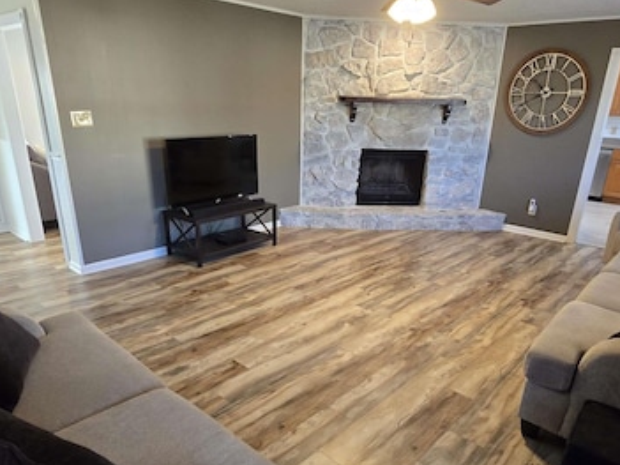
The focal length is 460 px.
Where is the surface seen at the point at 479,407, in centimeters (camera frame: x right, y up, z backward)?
(90, -93, -229)

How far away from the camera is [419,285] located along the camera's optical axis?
3.92 metres

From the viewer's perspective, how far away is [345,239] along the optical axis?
5255 mm

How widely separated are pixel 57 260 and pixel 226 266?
5.27ft

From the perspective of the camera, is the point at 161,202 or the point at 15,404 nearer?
the point at 15,404

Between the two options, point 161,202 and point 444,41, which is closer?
point 161,202

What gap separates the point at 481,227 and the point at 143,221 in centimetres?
396

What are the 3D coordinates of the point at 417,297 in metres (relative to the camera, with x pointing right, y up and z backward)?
(0.88, -0.55, -3.66)

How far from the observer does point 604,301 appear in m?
2.47

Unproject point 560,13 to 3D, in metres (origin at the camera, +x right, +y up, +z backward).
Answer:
(2.46, 2.09, -4.70)

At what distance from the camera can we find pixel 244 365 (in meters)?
2.66

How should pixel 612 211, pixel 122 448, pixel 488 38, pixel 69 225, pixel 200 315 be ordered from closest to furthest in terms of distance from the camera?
pixel 122 448 < pixel 200 315 < pixel 69 225 < pixel 488 38 < pixel 612 211

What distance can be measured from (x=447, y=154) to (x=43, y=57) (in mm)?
4344

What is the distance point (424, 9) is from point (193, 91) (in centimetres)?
240

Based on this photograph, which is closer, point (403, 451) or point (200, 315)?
point (403, 451)

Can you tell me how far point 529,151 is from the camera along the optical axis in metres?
5.49

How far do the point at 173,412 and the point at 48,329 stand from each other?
36.6 inches

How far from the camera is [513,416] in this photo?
222 centimetres

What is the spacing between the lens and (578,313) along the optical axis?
2269 mm

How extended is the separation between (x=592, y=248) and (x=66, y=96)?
5.33m

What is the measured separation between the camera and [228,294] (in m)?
3.67

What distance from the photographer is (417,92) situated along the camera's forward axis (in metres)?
5.74

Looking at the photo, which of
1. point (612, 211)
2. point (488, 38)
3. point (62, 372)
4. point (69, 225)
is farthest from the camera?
point (612, 211)
